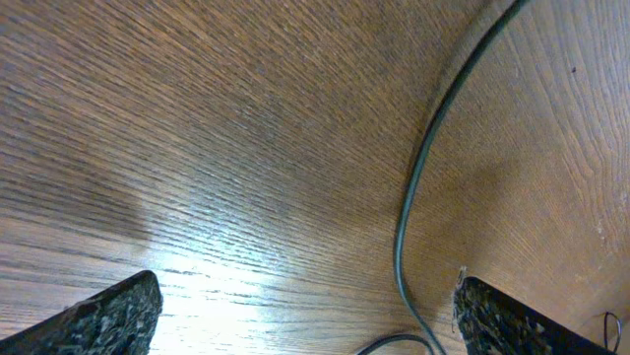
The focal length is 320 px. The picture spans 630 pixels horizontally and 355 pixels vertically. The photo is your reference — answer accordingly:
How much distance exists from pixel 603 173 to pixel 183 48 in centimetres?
30.9

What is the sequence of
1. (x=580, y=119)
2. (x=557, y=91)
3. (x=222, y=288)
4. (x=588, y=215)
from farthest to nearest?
1. (x=588, y=215)
2. (x=580, y=119)
3. (x=557, y=91)
4. (x=222, y=288)

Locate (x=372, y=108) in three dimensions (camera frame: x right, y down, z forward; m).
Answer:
(0.021, -0.026, 0.119)

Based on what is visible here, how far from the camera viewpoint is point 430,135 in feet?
0.453

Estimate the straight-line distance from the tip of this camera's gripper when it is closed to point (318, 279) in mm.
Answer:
59

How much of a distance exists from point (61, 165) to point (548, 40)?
194 mm

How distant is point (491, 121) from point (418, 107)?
5.1 cm

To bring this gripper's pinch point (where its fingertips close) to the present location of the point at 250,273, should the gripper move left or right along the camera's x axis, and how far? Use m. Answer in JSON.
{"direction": "left", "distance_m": 0.026}

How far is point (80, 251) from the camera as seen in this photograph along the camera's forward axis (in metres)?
0.096

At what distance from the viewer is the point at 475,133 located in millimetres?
153

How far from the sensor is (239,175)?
107mm

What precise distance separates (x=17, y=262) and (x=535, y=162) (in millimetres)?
241

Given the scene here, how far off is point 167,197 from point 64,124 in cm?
3.3

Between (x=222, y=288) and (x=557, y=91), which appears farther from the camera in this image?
(x=557, y=91)

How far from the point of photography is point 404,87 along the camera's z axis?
0.121 m

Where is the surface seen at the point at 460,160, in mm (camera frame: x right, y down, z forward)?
(71, -9, 157)

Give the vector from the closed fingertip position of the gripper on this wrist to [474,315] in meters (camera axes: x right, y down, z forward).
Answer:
(0.045, 0.004, -0.008)

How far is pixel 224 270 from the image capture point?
12.4 centimetres

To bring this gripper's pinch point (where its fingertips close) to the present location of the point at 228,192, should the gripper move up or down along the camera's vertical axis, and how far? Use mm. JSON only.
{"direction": "up", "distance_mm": 29}

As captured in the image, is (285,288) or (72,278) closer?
(72,278)

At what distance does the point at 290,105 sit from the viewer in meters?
0.104

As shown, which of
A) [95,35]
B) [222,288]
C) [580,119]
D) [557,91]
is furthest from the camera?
[580,119]

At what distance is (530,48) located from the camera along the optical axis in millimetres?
142

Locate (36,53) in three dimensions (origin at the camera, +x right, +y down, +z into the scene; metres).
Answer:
(-0.062, -0.028, 0.071)

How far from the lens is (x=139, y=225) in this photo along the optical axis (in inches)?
3.94

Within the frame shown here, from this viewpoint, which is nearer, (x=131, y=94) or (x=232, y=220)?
(x=131, y=94)

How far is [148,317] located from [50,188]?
0.141ft
